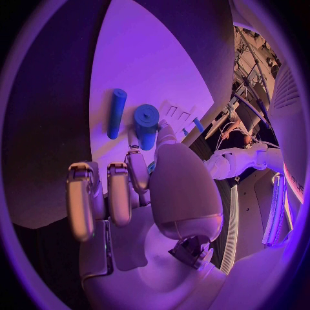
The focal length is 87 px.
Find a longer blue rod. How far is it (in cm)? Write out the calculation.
Location: (116, 113)
Edge pixels: (112, 139), (120, 89)
Size in the image = sqrt((120 - 112)**2 + (139 - 89)**2) = 51 px
Physical size ~ 4.8 cm
Depth = focal length * physical size / size in the image = 87 * 4.8 / 51 = 8.2 cm
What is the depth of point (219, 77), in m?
0.159
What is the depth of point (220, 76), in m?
0.159
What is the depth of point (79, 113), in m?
0.068
